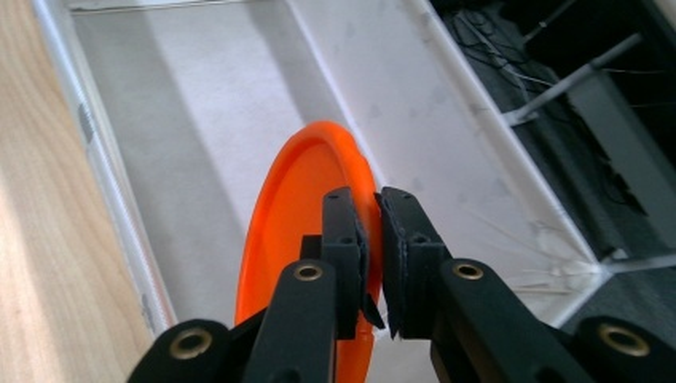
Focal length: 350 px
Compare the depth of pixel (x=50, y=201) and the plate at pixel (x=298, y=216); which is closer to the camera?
The plate at pixel (x=298, y=216).

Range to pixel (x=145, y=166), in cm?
35.0 cm.

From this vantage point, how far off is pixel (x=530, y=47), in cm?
152.4 cm.

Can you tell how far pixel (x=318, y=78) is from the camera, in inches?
18.0 in.

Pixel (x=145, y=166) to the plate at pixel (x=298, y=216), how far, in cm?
22.9 cm.

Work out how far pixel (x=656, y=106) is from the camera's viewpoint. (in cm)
127.0 cm.

